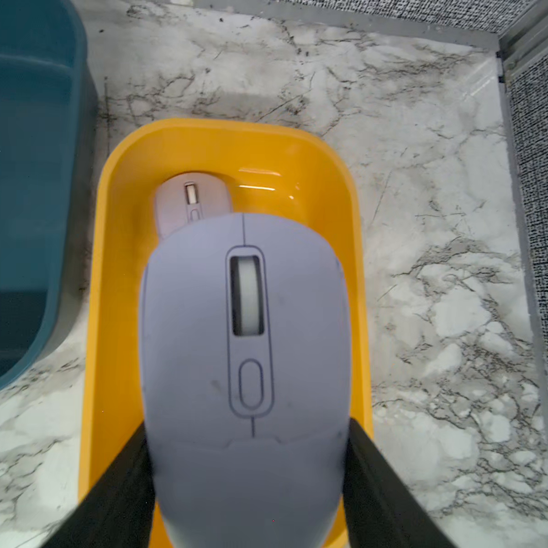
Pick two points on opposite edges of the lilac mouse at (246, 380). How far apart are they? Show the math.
True size ≈ 5.1 cm
Endpoints: (141, 380), (350, 380)
Size in the image = 350 − 141 = 209 px
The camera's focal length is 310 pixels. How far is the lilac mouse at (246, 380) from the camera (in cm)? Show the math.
Distance from the camera = focal length × true size / size in the image = 310 × 5.1 / 209 = 7.6 cm
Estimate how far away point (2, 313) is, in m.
0.22
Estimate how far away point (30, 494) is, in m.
0.21
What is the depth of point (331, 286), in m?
0.08
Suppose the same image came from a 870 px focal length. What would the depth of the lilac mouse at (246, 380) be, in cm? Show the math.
Distance from the camera = focal length × true size / size in the image = 870 × 5.1 / 209 = 21.2 cm
